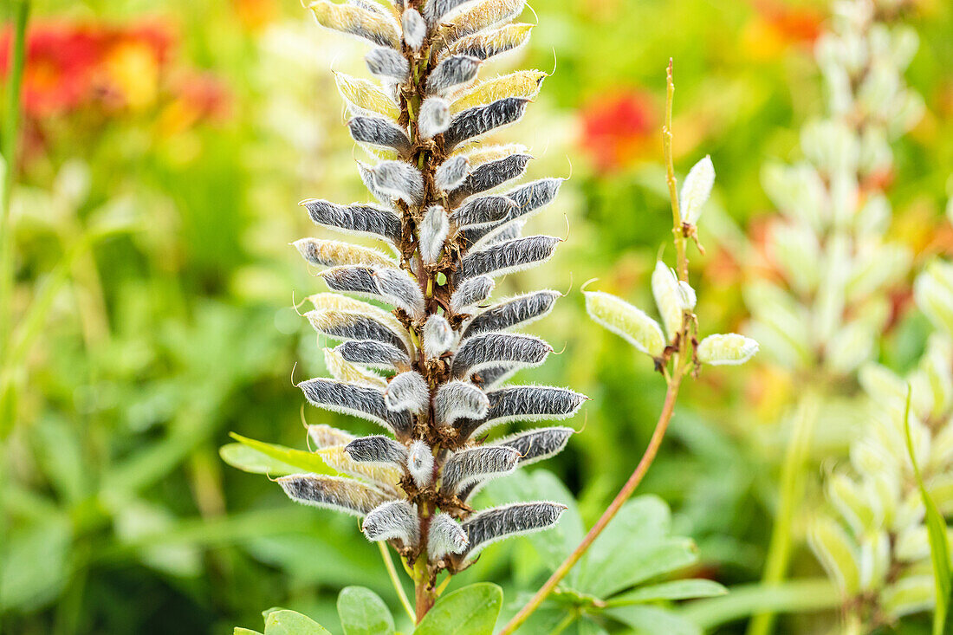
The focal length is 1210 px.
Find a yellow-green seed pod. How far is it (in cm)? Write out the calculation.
Pixel: (626, 321)
Edge pixels: (584, 294), (664, 348)
Span in the image = sqrt((664 - 584)^2 + (348 - 294)^2) = 97 px
Actual span: about 2.9 cm
Depth = focal length * actual span / span in the image = 1210 * 2.9 / 97 = 36.2 cm
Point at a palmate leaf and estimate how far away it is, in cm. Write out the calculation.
Pixel: (272, 457)
Edge pixels: (219, 451), (336, 472)
Span in the image = sqrt((336 - 219)^2 + (472 - 451)^2) = 119 px
Actual span: about 3.5 cm
Depth = focal length * actual span / span in the image = 1210 * 3.5 / 119 = 35.6 cm
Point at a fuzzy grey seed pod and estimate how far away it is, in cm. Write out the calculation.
Pixel: (525, 406)
Edge pixels: (460, 427), (584, 395)
Span in the image = sqrt((584 - 460)^2 + (427 - 395)^2) = 128 px
Actual span: about 3.6 cm
Depth = focal length * actual span / span in the image = 1210 * 3.6 / 128 = 34.0 cm
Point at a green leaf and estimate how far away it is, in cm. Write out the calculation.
Pixel: (670, 592)
Edge pixels: (606, 603), (727, 589)
Span in the image = sqrt((727 - 606)^2 + (603 - 589)^2) = 122 px
Actual span: about 3.9 cm
Depth = focal length * actual span / span in the image = 1210 * 3.9 / 122 = 38.7 cm
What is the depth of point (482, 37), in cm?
32.5
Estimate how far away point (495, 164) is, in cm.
32.9
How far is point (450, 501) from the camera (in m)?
0.337
